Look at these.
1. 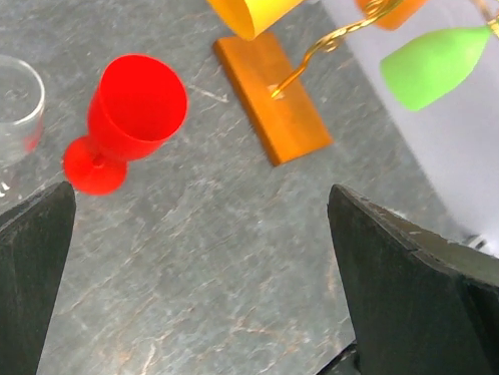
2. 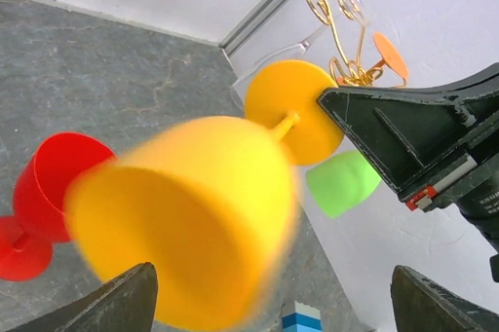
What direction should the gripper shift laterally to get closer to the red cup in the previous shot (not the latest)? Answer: left
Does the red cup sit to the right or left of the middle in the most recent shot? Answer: left
